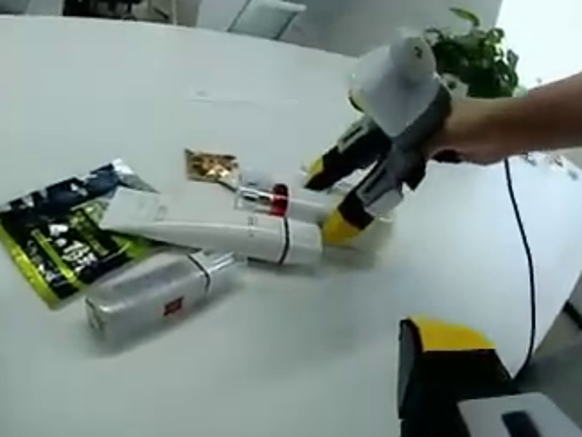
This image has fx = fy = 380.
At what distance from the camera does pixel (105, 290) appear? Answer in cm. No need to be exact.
approx. 22 cm
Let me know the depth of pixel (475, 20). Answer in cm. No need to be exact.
approx. 101 cm
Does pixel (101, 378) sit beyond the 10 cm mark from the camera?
yep
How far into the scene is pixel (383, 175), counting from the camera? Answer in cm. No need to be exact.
approx. 32 cm
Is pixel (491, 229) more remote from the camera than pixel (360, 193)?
yep
